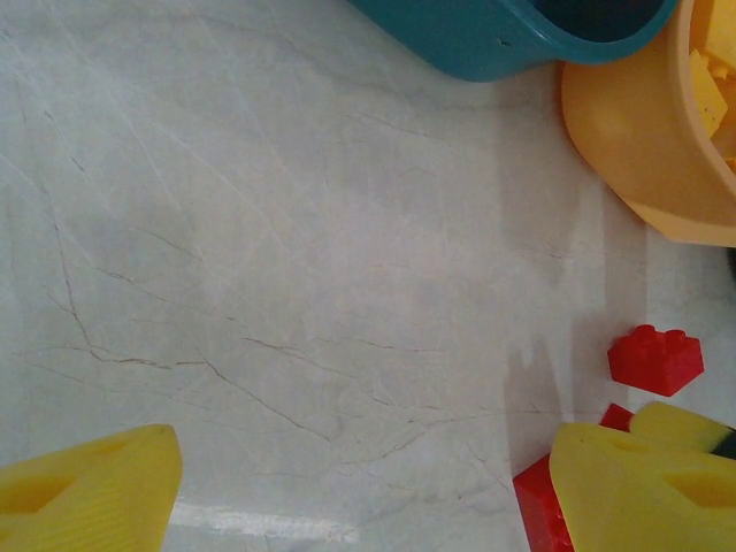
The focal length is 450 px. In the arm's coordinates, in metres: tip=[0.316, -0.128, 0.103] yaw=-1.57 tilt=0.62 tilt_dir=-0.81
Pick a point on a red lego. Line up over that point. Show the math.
Red lego: pixel (654, 358)
Where the gripper would land: (259, 364)
Error right in the image ≈ 0.200 m
Error up in the image ≈ -0.015 m
Image right, in the arm's axes = (cos(yaw), sin(yaw)) = (cos(-1.57), sin(-1.57)) = (0.001, -1.000)
Image up, in the arm's axes = (-sin(yaw), cos(yaw)) = (1.000, 0.001)
Move = error right × image right + error up × image up = 0.200 × (0.001, -1.000) + (-0.015) × (1.000, 0.001) = (-0.015, -0.200) m
Goal = tip + move = (0.316, -0.128) + (-0.015, -0.200) = (0.301, -0.328) m
Distance to move = √((-0.015)² + (-0.200)²) = 0.201 m
Lined up already (within 0.02 m)? 0.201 ≥ 0.02, so no
